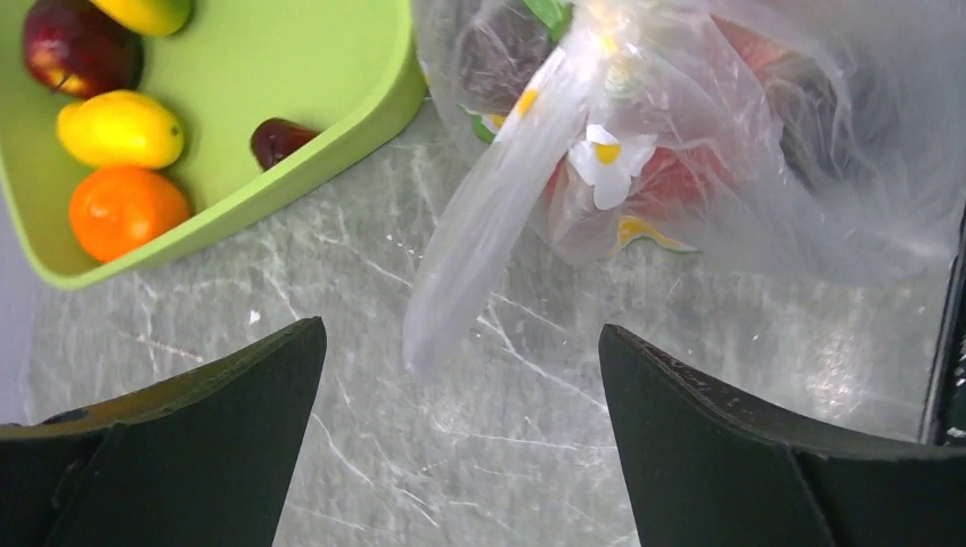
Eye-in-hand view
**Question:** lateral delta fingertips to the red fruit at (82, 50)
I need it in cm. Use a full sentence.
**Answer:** To line the gripper up with the red fruit at (82, 50), it needs to move 31.3 cm to the left.

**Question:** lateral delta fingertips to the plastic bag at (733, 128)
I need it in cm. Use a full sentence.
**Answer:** To line the gripper up with the plastic bag at (733, 128), it needs to move 8.8 cm to the right.

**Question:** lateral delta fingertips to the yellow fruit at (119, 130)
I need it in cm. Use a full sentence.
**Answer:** To line the gripper up with the yellow fruit at (119, 130), it needs to move 27.6 cm to the left.

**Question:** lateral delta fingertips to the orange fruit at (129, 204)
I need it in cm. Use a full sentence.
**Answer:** To line the gripper up with the orange fruit at (129, 204), it needs to move 26.0 cm to the left.

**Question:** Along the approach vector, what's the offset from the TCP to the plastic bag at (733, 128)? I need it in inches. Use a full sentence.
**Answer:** The fingertips would come level with the plastic bag at (733, 128) after a forward move of 2.4 in.

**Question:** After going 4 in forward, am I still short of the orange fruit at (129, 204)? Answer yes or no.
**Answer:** Yes

